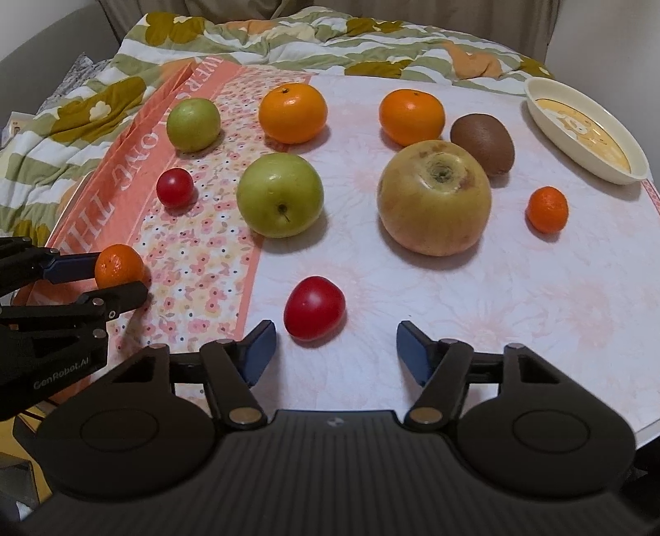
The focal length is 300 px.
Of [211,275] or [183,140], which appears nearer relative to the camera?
[211,275]

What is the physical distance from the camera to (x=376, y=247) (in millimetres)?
197

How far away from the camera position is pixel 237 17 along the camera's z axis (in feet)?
3.316

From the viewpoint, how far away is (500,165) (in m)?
0.211

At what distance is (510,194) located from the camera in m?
0.223

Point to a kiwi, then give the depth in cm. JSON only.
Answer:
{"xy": [483, 142], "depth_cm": 21.1}

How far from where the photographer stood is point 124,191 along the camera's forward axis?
23.4 centimetres

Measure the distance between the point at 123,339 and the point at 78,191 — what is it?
13.2cm

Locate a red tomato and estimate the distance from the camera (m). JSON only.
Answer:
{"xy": [314, 307], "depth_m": 0.152}

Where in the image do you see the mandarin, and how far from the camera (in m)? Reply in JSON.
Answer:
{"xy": [119, 265], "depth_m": 0.161}

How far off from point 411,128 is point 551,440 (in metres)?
0.233

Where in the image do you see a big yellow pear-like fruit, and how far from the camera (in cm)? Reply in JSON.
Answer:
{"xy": [434, 197], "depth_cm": 15.4}

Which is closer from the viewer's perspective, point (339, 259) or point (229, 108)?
point (339, 259)

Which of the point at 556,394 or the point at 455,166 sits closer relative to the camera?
the point at 556,394

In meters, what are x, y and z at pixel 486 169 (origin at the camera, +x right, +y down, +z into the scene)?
(0.120, -0.066, 0.216)

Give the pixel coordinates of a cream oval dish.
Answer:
(586, 130)

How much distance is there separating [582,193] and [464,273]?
0.600 ft

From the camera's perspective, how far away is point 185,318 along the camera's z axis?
6.77 inches

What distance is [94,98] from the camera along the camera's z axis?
0.626m

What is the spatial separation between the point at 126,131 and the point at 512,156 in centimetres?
36.4

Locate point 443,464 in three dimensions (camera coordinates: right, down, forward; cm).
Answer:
(1.9, 3.7, 4.2)

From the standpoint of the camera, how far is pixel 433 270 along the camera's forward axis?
7.38 inches
